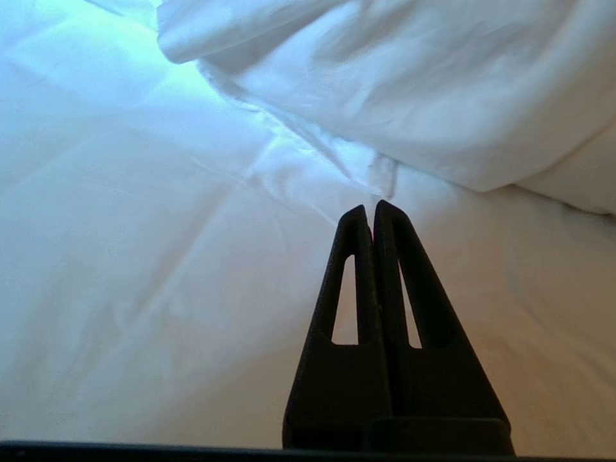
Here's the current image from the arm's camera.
The photo places the sheet at [115, 256] at a depth of 23.5 centimetres.
Pixel [579, 348] lies at a distance from the sheet at [115, 256] of about 30.5 centimetres.
The direct distance between pixel [462, 228] and pixel [600, 194] works out to 12.6 centimetres.
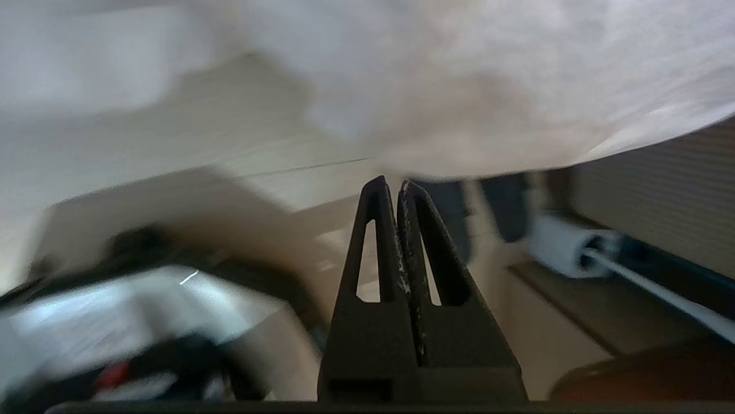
The photo places pixel [177, 229] at a depth of 67.9 centimetres.
Pixel [16, 29] lies at a distance from pixel [260, 306] of about 52.7 centimetres.
The direct distance between pixel [177, 229] and pixel [128, 285] works out to 24.9 centimetres.
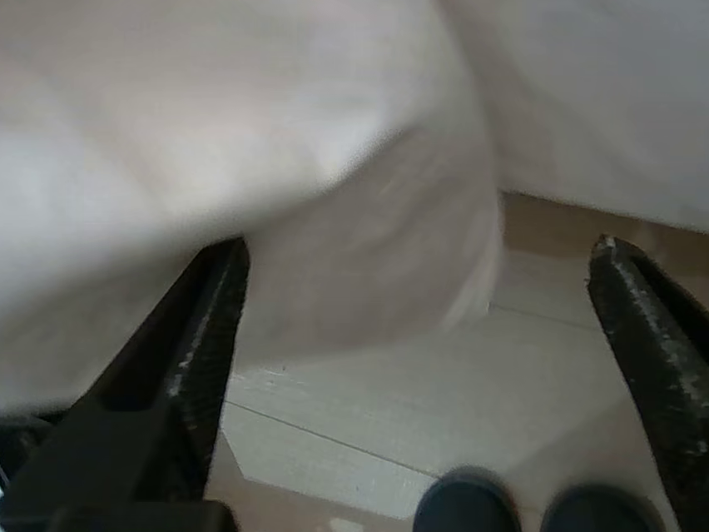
The photo places pixel [339, 412] at a depth of 65.4 centimetres.
The pale floor at [386, 402] lies at a distance from pixel [418, 420] of about 4.3 centimetres.
The direct distance between pixel [562, 298] and pixel [656, 519] works out to 24.3 centimetres.
